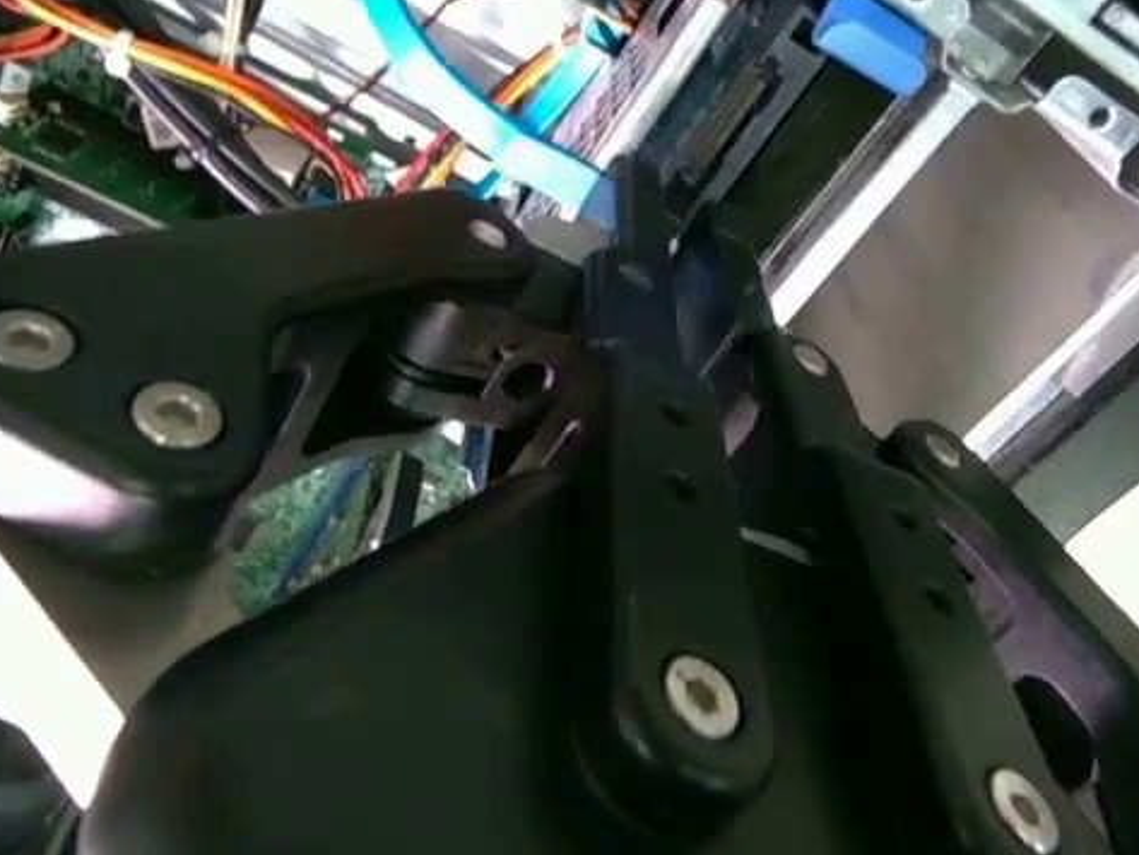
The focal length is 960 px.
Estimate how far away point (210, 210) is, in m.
0.293
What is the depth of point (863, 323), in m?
0.260
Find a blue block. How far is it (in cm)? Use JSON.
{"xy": [858, 30], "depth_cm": 13.4}
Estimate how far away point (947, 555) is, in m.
0.090
